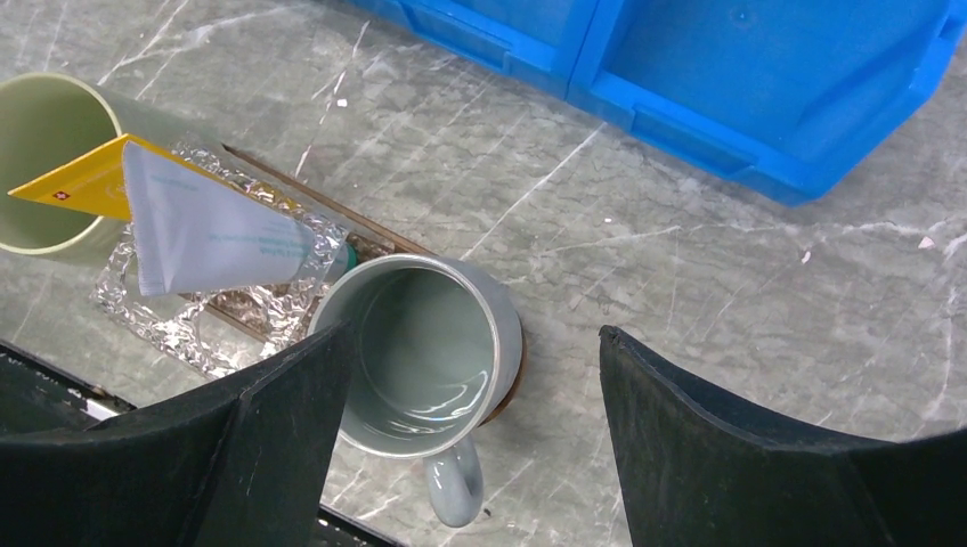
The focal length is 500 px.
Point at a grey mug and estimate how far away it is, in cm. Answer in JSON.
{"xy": [431, 312], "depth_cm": 30.0}
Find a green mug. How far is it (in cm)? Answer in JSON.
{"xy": [62, 114], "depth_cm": 26.6}
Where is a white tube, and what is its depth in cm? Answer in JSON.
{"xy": [216, 244], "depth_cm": 18.0}
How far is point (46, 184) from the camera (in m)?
0.168
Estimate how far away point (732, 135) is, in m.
0.274
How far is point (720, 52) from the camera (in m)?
0.327
